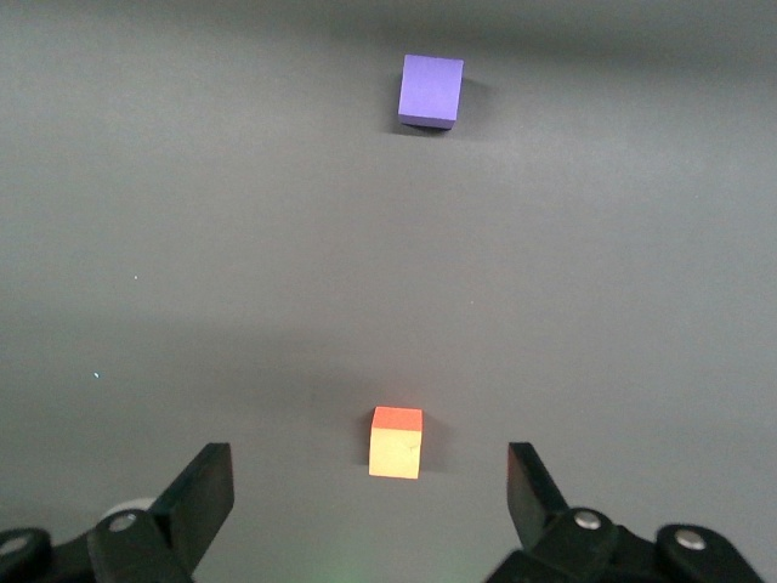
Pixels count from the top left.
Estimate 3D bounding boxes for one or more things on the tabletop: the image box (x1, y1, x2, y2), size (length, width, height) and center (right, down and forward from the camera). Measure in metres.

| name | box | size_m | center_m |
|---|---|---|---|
| orange and yellow block | [369, 407, 422, 479] | [0.069, 0.058, 0.061] | [0.010, 0.186, 0.590] |

